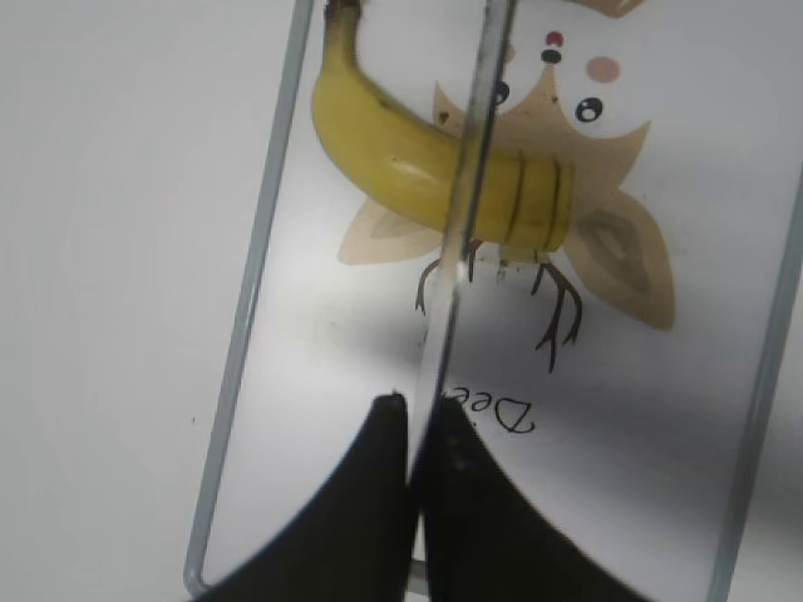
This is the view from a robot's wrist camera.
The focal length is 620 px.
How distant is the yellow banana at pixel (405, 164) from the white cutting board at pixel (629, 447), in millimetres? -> 145
